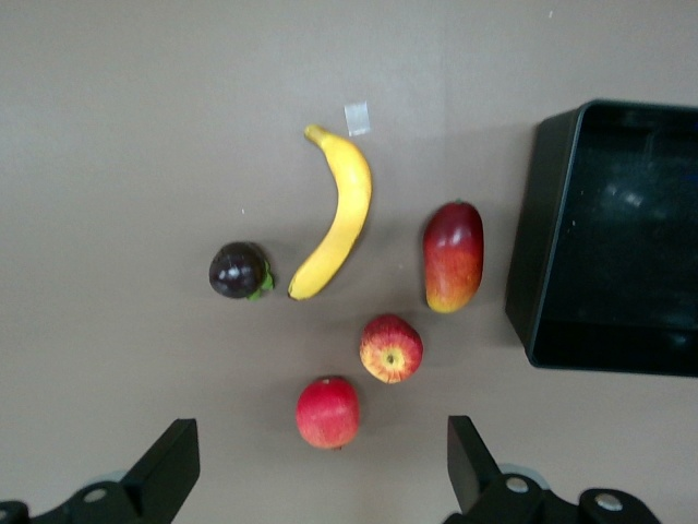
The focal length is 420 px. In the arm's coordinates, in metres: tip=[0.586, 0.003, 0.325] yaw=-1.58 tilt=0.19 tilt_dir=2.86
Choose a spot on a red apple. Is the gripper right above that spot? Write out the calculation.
Red apple: at (390, 349)
Going straight down, the gripper lands at: (357, 244)
Offset right in the picture ≈ 0.037 m
Offset up in the picture ≈ -0.102 m
Picture right, in the arm's axes = (cos(yaw), sin(yaw)) = (cos(-1.58), sin(-1.58)) = (-0.009, -1.000)
Picture up, in the arm's axes = (-sin(yaw), cos(yaw)) = (1.000, -0.009)
Move = offset right × picture right + offset up × picture up = 0.037 × (-0.009, -1.000) + (-0.102) × (1.000, -0.009) = (-0.102, -0.036) m
New position = tip + move = (0.586, 0.003) + (-0.102, -0.036) = (0.484, -0.033) m
Length of the move = √((-0.102)² + (-0.036)²) = 0.108 m
Lined up (within 0.02 m)? 0.108 ≥ 0.02, so no
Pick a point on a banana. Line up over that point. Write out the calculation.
Banana: at (347, 164)
Going straight down, the gripper lands at: (357, 244)
Offset right in the picture ≈ -0.008 m
Offset up in the picture ≈ 0.091 m
Picture right, in the arm's axes = (cos(yaw), sin(yaw)) = (cos(-1.58), sin(-1.58)) = (-0.009, -1.000)
Picture up, in the arm's axes = (-sin(yaw), cos(yaw)) = (1.000, -0.009)
Move = offset right × picture right + offset up × picture up = -0.008 × (-0.009, -1.000) + 0.091 × (1.000, -0.009) = (0.091, 0.007) m
New position = tip + move = (0.586, 0.003) + (0.091, 0.007) = (0.677, 0.010) m
Length of the move = √(0.091² + 0.007²) = 0.091 m
Lined up to begin with (within 0.02 m)? 0.091 ≥ 0.02, so no
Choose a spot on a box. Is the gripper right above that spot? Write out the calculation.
Box: at (602, 284)
Going straight down, the gripper lands at: (357, 244)
Offset right in the picture ≈ 0.279 m
Offset up in the picture ≈ -0.047 m
Picture right, in the arm's axes = (cos(yaw), sin(yaw)) = (cos(-1.58), sin(-1.58)) = (-0.009, -1.000)
Picture up, in the arm's axes = (-sin(yaw), cos(yaw)) = (1.000, -0.009)
Move = offset right × picture right + offset up × picture up = 0.279 × (-0.009, -1.000) + (-0.047) × (1.000, -0.009) = (-0.050, -0.279) m
New position = tip + move = (0.586, 0.003) + (-0.050, -0.279) = (0.536, -0.276) m
Length of the move = √((-0.050)² + (-0.279)²) = 0.283 m
Lined up (within 0.02 m)? 0.283 ≥ 0.02, so no
